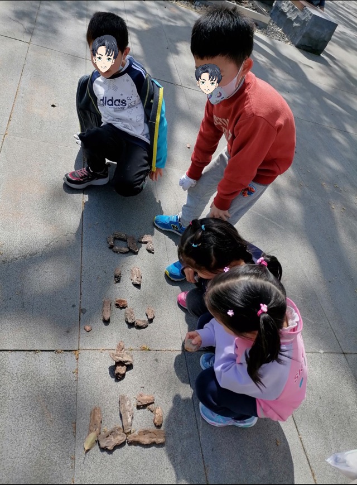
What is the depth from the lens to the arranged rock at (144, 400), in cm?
180.2
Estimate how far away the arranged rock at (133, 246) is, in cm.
249.2
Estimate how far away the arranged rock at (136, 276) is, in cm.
232.2
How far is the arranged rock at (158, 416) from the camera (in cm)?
176.1
